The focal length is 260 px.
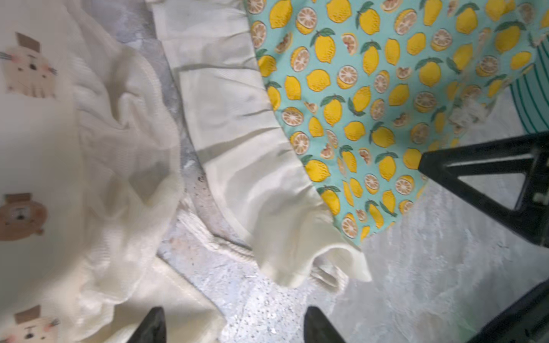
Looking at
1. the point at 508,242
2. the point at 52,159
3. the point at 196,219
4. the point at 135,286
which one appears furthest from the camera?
the point at 508,242

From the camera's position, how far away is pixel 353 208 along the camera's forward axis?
25.9cm

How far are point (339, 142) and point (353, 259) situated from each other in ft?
0.401

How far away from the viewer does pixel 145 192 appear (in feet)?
0.638

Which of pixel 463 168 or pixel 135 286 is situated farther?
pixel 463 168

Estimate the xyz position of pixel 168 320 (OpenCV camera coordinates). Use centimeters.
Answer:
(-8.9, 11.6, 20.6)

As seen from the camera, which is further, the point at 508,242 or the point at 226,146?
the point at 508,242

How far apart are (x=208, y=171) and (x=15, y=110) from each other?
0.138 m

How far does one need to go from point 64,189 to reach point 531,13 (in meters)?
0.443

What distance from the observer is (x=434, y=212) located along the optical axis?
0.358 m

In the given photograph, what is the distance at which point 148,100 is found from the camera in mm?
194

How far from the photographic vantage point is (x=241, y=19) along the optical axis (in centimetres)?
24.4

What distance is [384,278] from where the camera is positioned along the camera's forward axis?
0.314 metres

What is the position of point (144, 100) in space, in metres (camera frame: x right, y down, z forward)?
(-0.104, -0.053, 0.191)

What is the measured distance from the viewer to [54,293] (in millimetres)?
133

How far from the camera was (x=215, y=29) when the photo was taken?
234mm

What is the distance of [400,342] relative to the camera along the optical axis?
0.314 m

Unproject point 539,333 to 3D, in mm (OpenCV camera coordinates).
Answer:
(350, 202, 409)

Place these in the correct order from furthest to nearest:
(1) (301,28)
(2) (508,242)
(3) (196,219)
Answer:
1. (2) (508,242)
2. (1) (301,28)
3. (3) (196,219)

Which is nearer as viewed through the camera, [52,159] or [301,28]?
[52,159]

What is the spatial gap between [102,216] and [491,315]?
472 mm

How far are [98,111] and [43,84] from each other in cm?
4.1

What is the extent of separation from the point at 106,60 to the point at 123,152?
2.85 inches
